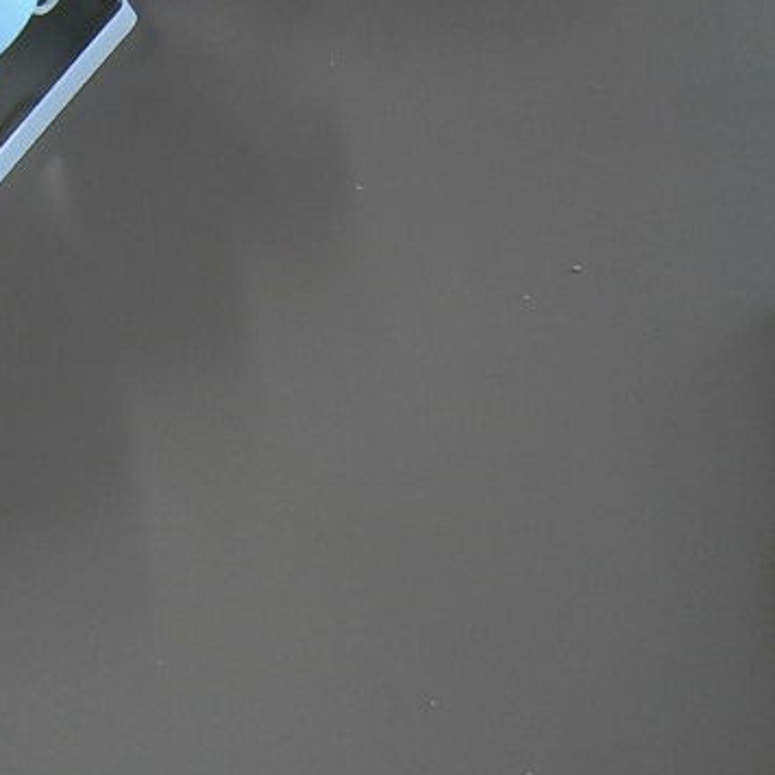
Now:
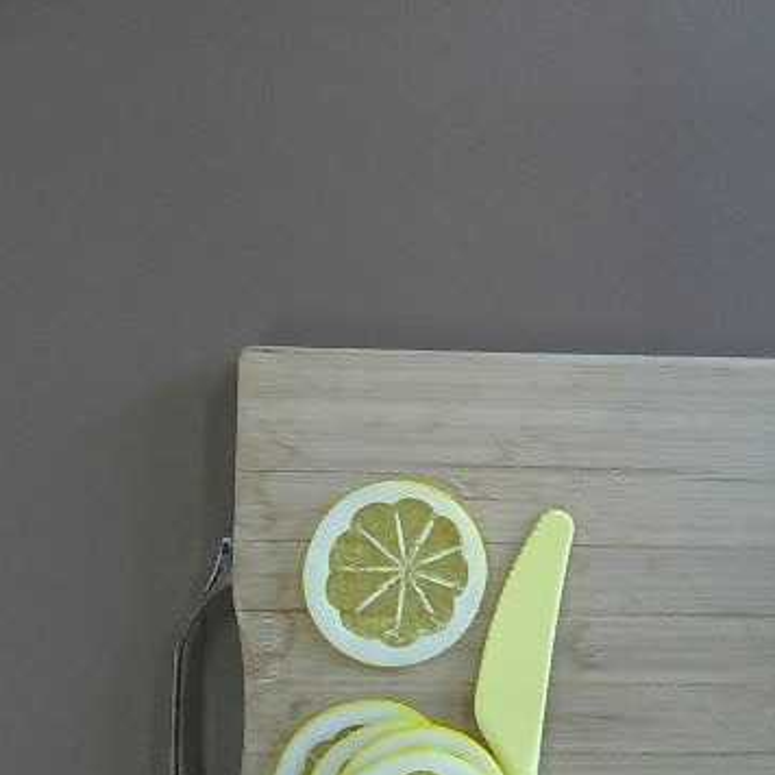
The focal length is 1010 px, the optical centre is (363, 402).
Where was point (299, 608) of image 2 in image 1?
out of view
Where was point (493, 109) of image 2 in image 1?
out of view
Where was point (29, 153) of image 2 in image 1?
[635, 120]
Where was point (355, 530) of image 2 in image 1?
out of view
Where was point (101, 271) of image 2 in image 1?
[710, 213]
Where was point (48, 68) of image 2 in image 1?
[642, 46]
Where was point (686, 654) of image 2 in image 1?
out of view
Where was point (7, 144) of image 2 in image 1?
[615, 115]
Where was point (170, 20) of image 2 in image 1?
out of view
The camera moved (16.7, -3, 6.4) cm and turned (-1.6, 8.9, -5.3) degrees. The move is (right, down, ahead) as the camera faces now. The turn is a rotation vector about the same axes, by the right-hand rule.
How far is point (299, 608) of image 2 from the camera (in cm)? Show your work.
Match in image 1: out of view, so can't triangulate
Estimated depth ≈ 32.1 cm
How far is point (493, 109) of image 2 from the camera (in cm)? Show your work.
Match in image 1: out of view, so can't triangulate
Estimated depth ≈ 35.5 cm
